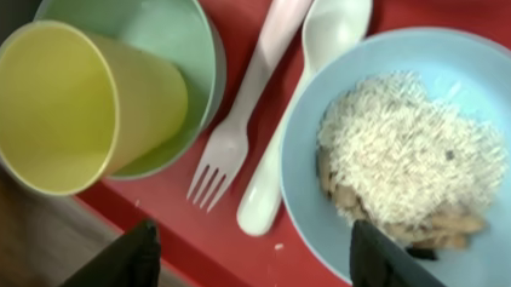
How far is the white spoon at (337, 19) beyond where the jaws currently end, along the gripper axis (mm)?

The white spoon at (337, 19): 134 millimetres.

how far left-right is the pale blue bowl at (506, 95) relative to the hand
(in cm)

My estimate is 10.8 centimetres to the right.

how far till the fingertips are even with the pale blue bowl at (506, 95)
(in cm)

That'd be 8.1 centimetres.

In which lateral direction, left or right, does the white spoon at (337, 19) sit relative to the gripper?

Confirmed: right.

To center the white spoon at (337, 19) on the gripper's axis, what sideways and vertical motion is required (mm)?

You'd move 43 millimetres to the right and 20 millimetres up.

